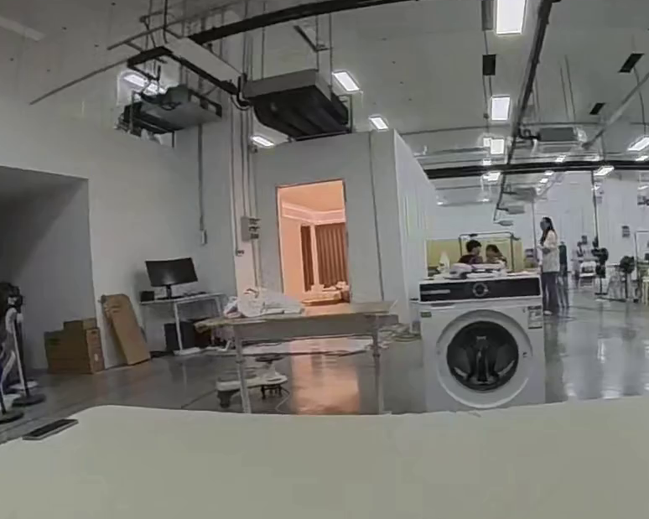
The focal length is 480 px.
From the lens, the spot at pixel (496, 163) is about 836.9cm away.
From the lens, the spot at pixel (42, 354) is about 586.1cm away.
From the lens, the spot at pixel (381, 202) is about 733.6cm away.
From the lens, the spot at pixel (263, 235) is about 788.5cm away.
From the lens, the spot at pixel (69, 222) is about 571.7cm away.
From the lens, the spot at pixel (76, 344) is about 540.3cm away.
